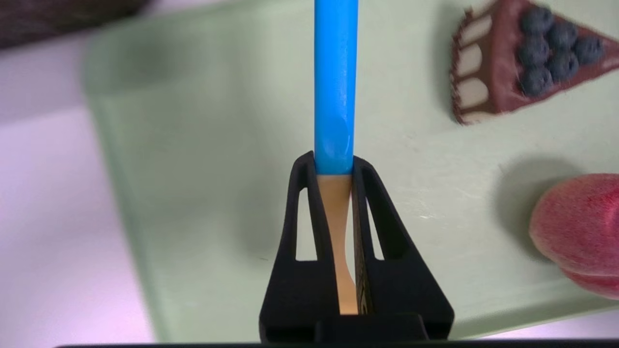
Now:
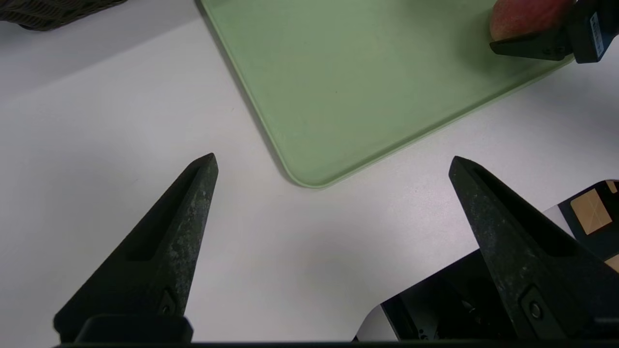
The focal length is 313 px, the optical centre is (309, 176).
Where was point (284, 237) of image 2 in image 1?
out of view
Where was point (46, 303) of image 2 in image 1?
out of view
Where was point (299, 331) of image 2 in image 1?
out of view
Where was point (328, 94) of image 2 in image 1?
[249, 258]
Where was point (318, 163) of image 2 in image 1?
out of view
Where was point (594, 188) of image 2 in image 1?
out of view
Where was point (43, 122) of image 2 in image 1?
out of view
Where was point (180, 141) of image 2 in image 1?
[31, 275]
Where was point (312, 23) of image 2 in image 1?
[250, 146]
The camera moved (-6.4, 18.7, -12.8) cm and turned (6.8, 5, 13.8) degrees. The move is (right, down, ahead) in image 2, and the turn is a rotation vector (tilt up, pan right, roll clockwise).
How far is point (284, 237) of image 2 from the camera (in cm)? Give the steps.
Same point in image 1: out of view, so can't triangulate
Estimated depth ≈ 33.4 cm
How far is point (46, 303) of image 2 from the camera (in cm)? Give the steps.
Same point in image 1: out of view, so can't triangulate
Estimated depth ≈ 31.1 cm
